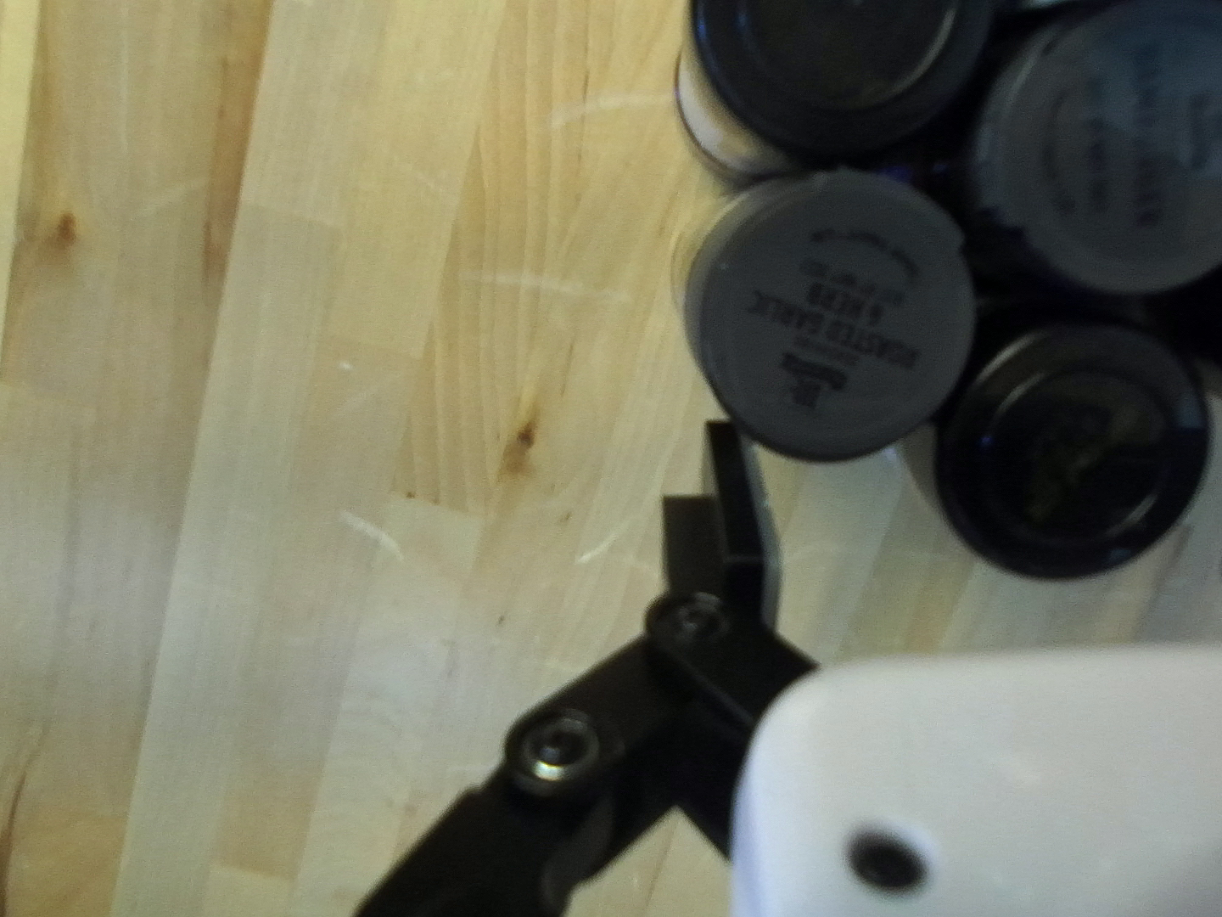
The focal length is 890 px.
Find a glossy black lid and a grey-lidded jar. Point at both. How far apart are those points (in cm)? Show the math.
Glossy black lid: at (1073, 449), depth ≈ 14.3 cm
Grey-lidded jar: at (832, 314), depth ≈ 13.2 cm
Difference across the image ≈ 4.6 cm
Depth difference = 14.3 - 13.2 = 1.1 cm
Straight-line distance = √(difference across the image² + depth difference²) = √(4.6² + 1.1²) = 4.7 cm
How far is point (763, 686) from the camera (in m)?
0.10
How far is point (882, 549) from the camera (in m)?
0.26
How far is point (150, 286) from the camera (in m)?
0.24
